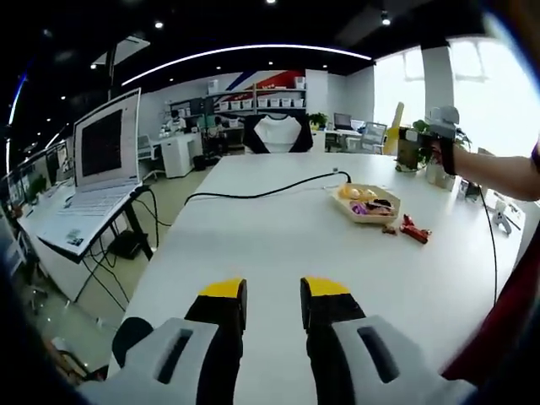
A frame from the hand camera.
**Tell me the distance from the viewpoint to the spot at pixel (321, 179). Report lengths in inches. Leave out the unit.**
26.2

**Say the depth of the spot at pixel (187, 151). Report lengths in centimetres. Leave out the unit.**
313.7

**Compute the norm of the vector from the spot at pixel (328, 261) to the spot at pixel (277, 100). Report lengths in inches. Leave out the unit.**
194.2

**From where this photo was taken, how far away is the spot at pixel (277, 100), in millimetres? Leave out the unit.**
4332

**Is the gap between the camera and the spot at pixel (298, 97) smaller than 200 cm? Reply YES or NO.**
NO.

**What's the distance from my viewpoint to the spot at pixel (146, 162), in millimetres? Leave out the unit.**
2958

